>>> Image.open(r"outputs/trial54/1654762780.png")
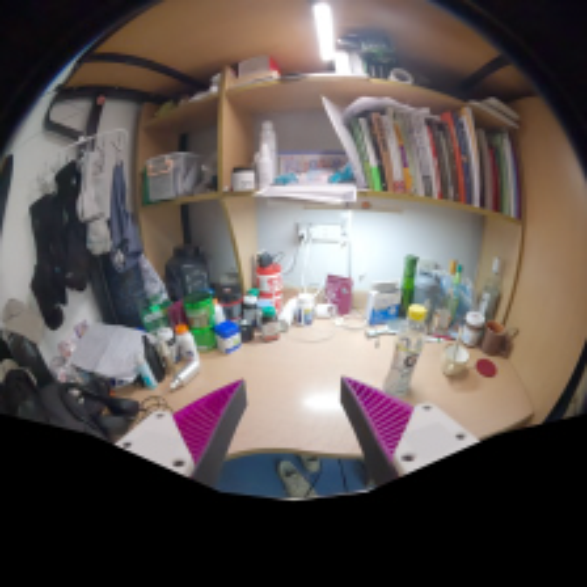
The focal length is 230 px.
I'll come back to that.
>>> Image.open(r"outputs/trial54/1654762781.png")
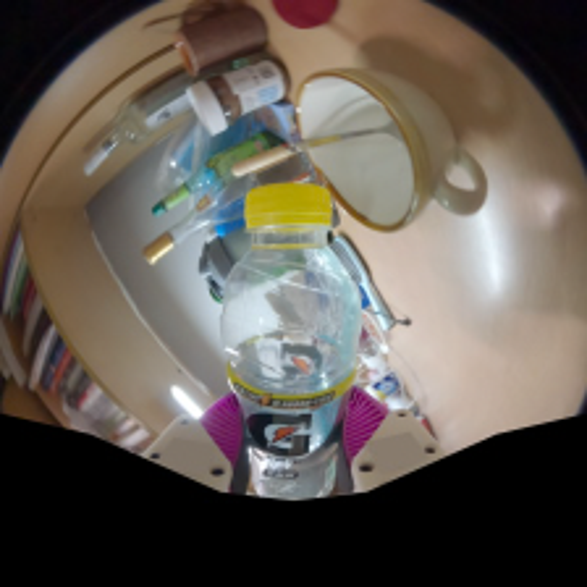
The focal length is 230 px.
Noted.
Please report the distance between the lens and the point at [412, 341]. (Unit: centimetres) 32.7 cm
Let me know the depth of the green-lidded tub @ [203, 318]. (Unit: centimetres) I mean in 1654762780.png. 64.4 cm
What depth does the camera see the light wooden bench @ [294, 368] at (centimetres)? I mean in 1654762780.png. 63.1 cm
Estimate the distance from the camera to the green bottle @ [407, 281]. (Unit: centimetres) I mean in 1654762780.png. 78.7 cm
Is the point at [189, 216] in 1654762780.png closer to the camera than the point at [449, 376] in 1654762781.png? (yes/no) No
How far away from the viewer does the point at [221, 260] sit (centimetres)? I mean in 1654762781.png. 30.7 cm
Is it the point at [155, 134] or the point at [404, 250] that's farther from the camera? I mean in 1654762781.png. The point at [155, 134]
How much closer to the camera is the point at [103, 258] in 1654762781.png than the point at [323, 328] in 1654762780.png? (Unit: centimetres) 38.8 cm
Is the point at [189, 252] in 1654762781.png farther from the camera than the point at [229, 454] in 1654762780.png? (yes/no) Yes
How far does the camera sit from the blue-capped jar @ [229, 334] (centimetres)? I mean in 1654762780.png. 66.8 cm
